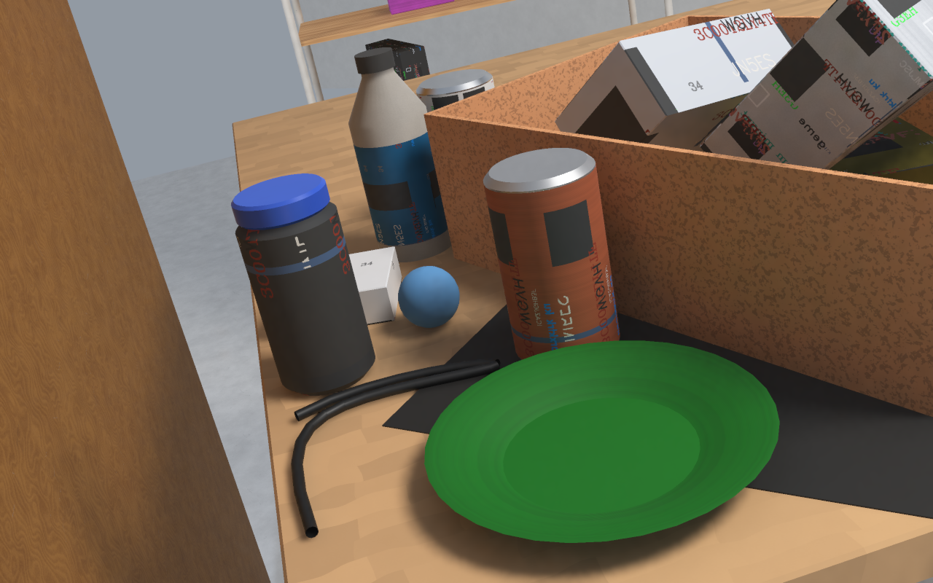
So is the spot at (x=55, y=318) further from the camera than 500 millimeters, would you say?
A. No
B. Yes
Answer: B
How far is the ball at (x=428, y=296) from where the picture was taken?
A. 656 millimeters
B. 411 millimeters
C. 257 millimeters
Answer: A
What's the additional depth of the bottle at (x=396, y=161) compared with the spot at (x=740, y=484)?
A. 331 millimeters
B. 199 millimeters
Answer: A
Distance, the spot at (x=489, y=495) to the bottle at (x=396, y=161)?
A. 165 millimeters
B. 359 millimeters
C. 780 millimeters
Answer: B
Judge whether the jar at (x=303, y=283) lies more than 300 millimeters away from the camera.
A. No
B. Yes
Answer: B
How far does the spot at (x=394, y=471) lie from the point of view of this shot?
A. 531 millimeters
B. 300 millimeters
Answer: A
